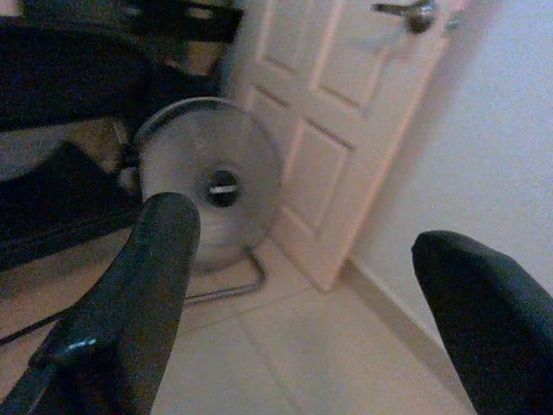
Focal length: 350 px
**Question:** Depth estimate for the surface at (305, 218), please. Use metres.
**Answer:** 1.091

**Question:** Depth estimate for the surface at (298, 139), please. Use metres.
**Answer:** 1.059

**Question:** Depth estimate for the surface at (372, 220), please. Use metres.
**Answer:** 1.032

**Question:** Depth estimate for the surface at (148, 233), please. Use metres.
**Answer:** 0.078

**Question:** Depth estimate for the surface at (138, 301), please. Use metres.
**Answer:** 0.063

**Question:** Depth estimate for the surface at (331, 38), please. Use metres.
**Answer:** 0.917

